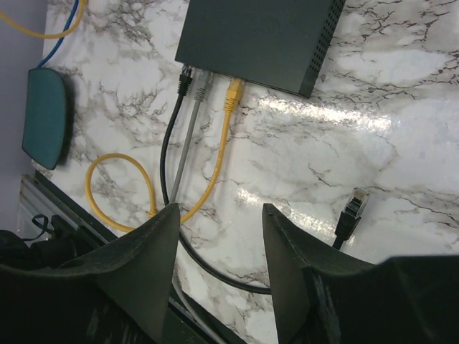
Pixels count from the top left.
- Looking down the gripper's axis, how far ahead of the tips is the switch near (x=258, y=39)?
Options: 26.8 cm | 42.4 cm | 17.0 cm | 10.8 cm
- 17.0 cm
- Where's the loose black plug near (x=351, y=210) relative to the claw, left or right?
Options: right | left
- right
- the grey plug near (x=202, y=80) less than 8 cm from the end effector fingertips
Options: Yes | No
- No
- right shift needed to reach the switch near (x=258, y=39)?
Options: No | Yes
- Yes
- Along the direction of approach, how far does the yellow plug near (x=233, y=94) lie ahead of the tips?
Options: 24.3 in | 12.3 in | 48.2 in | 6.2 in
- 6.2 in
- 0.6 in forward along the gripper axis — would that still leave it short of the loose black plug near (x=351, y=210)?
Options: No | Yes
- Yes
